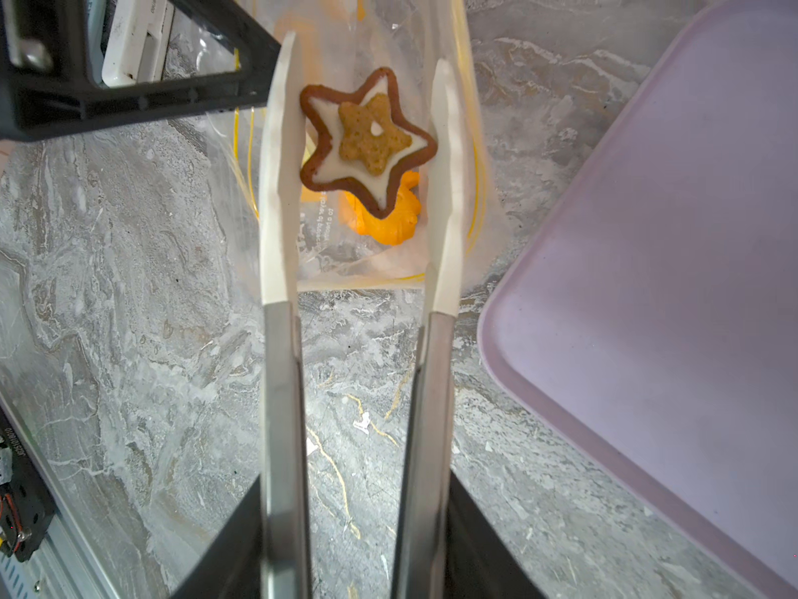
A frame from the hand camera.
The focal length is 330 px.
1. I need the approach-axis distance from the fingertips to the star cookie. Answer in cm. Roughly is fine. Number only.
6
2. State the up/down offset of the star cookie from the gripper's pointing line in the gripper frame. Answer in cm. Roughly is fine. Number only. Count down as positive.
-8
